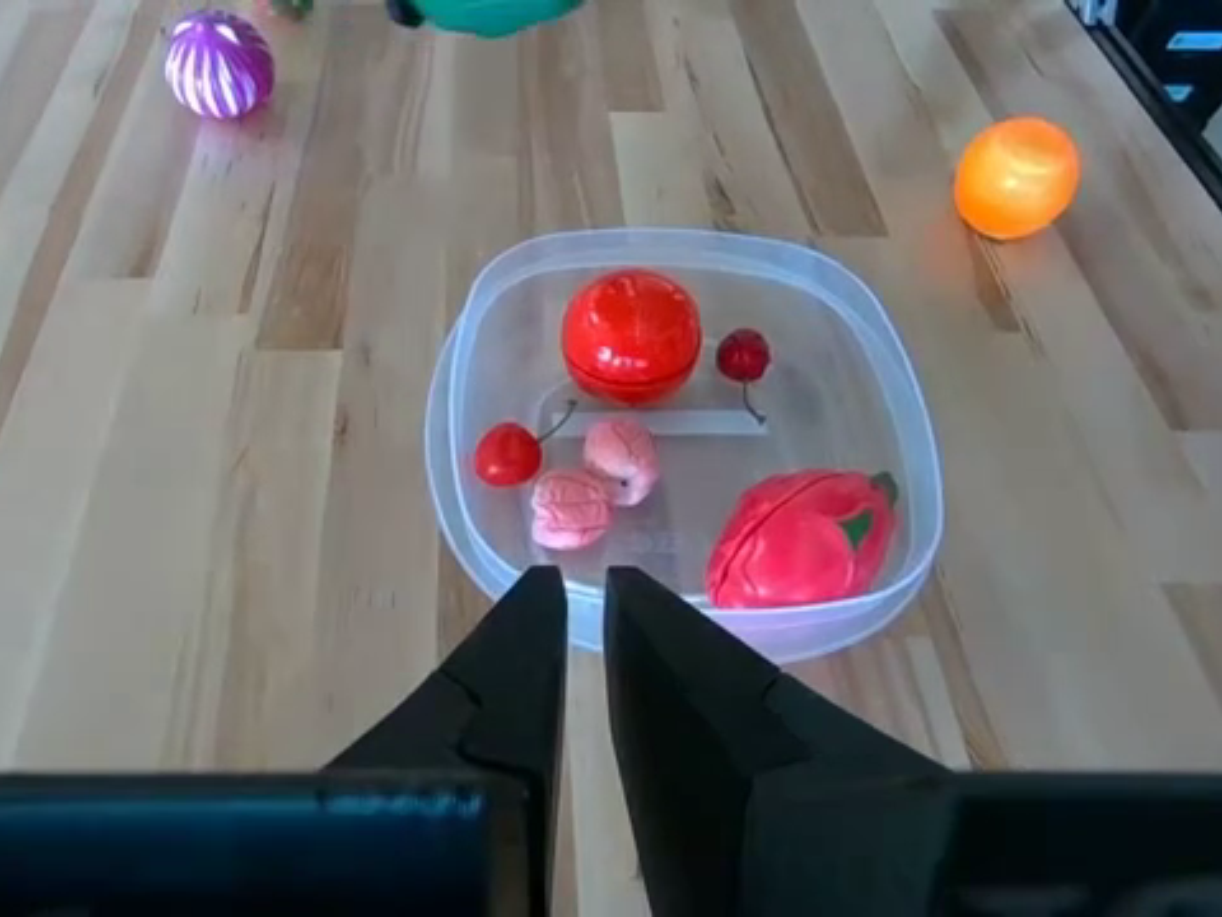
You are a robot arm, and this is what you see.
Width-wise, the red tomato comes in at 5 cm.
